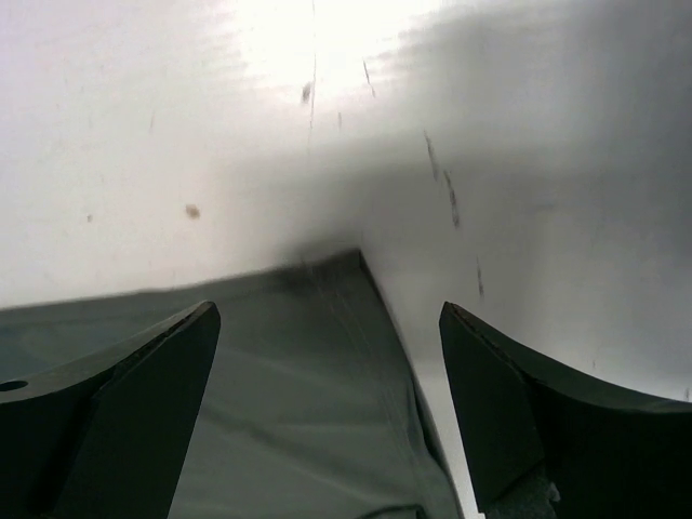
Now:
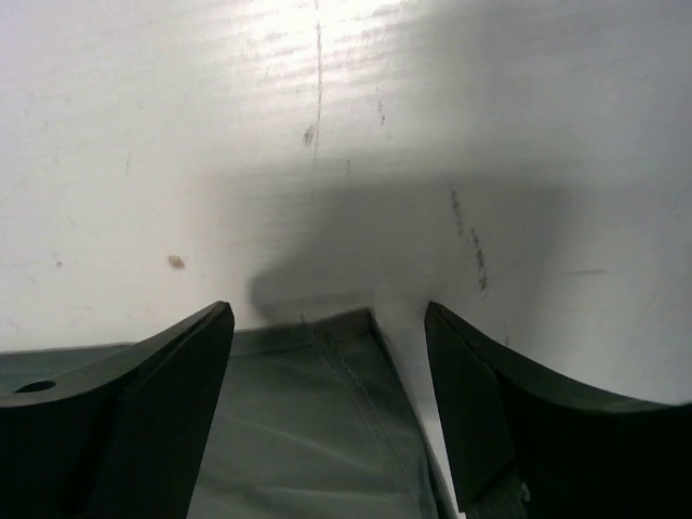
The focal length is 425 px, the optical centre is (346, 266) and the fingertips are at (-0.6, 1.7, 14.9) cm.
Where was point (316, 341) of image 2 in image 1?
[315, 277]
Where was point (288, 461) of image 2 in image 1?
[290, 396]
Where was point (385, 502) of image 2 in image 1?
[378, 433]
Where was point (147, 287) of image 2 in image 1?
[167, 235]
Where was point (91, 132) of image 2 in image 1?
[120, 97]
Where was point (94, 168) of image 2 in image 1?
[122, 129]
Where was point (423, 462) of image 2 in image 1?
[410, 391]
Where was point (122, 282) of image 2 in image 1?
[145, 232]
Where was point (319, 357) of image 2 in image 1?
[318, 293]
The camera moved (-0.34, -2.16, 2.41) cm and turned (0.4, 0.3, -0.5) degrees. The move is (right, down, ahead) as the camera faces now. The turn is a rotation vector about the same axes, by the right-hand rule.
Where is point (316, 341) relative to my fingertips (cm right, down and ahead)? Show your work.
Match in image 1: (315, 277)
Lens distortion: small
Without the rotation = (315, 277) rotated by (-0.4, -0.3, 0.5) degrees = (313, 280)
Shift in y = 280 - 341 = -61 px
Pixels from centre = 280 - 266 = 14 px
Depth = (focal length × move down - pixels from centre × move ahead) / shift = (425 × (-2.16) - 14 × 2.41) / (-61) = (-918 - 33.74) / (-61) = -951.74 / (-61) = 15.6 cm
Right of the camera = (x - centre x) × depth / focal length = (316 - 346) × 15.6 / 425 = -1.1 cm
Down from the camera = (y - centre y) × depth / focal length = (341 - 266) × 15.6 / 425 = 2.8 cm
From the fingertips = (right, down, depth) - fingertips = (-1.1, 2.8, 15.6) - (-0.6, 1.7, 14.9) = (-0.5, 1.1, 0.7) cm
Would the fingertips close on that exact spot? maybe
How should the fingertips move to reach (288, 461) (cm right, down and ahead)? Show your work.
Match in image 1: (290, 396)
Lens distortion: small
Without the rotation = (290, 396) rotated by (-0.4, -0.3, 0.5) degrees = (286, 399)
Shift in y = 399 - 461 = -62 px
Pixels from centre = 399 - 266 = 133 px
Depth = (focal length × move down - pixels from centre × move ahead) / shift = (425 × (-2.16) - 133 × 2.41) / (-62) = (-918 - 320.53) / (-62) = -1238.53 / (-62) = 20.0 cm
Right of the camera = (x - centre x) × depth / focal length = (288 - 346) × 20.0 / 425 = -2.7 cm
Down from the camera = (y - centre y) × depth / focal length = (461 - 266) × 20.0 / 425 = 9.2 cm
From the fingertips = (right, down, depth) - fingertips = (-2.7, 9.2, 20.0) - (-0.6, 1.7, 14.9) = (-2.1, 7.5, 5.1) cm
Would the fingertips close on that exact spot? no
